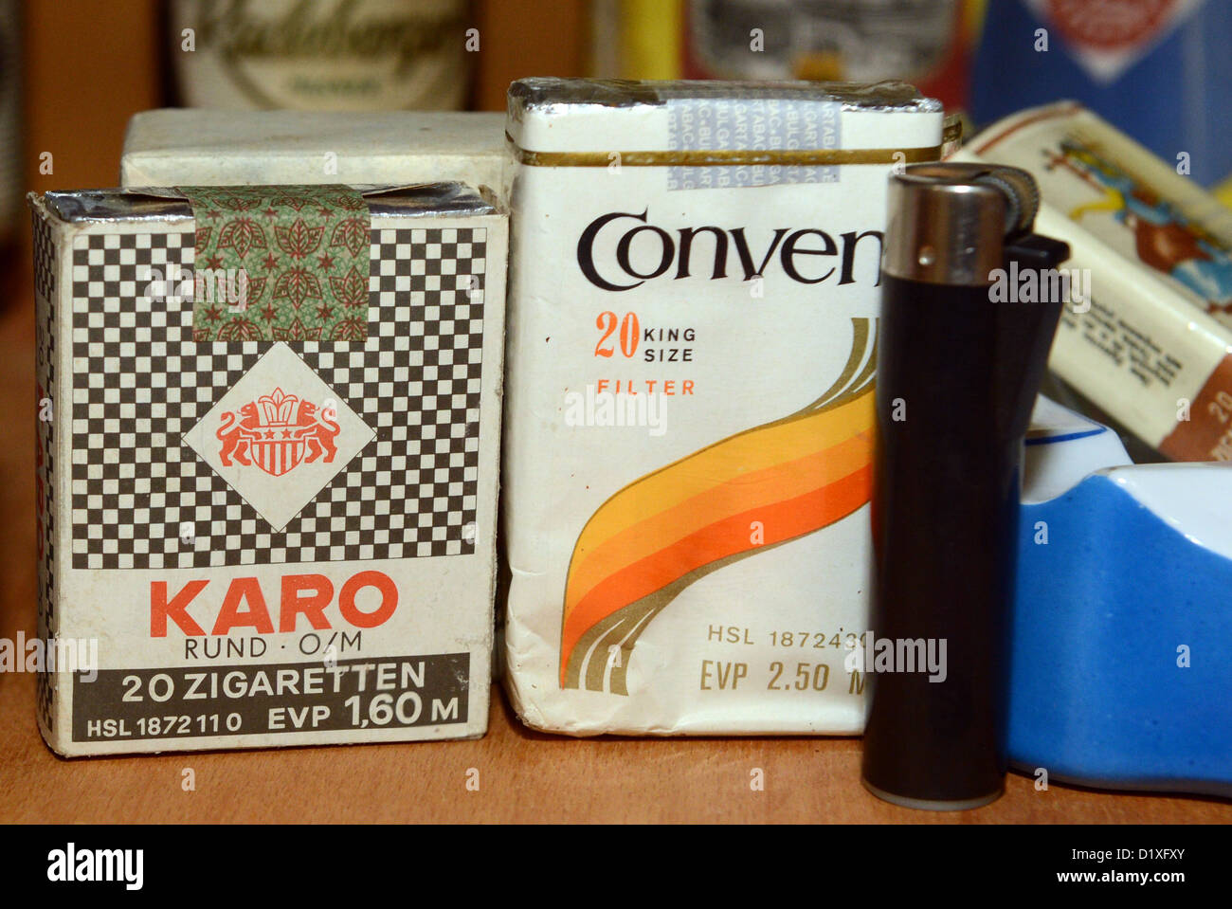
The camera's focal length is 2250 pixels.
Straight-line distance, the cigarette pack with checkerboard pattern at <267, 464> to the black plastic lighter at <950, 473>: 0.082 metres.
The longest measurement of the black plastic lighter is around 0.075 metres.
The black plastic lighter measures 0.017 metres across.
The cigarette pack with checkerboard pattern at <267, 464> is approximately 0.056 metres in width.
